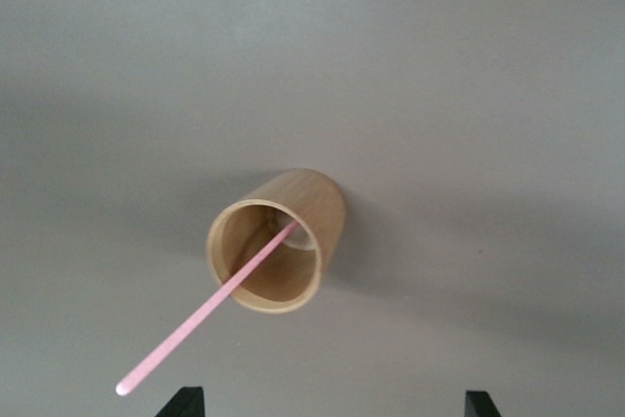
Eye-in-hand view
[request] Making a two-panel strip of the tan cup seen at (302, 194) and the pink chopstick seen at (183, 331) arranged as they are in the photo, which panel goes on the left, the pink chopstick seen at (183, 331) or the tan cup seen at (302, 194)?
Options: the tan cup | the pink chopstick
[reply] the pink chopstick
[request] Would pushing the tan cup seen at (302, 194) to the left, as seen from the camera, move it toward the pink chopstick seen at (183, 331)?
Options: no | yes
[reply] yes
